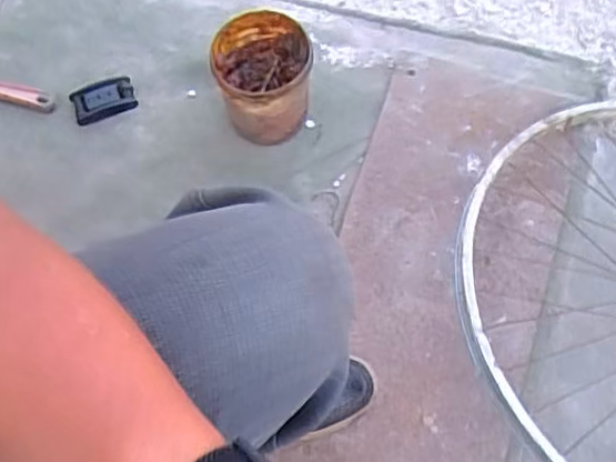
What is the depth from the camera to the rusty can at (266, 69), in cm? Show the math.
Edges: (264, 9), (264, 146)
Actual span across the line of sight ≈ 18.1 cm
Apparent span = 146 - 9 = 137 px
Focal length ≈ 690 px
Distance = focal length × actual span / apparent span = 690 × 18.1 / 137 = 91.2 cm
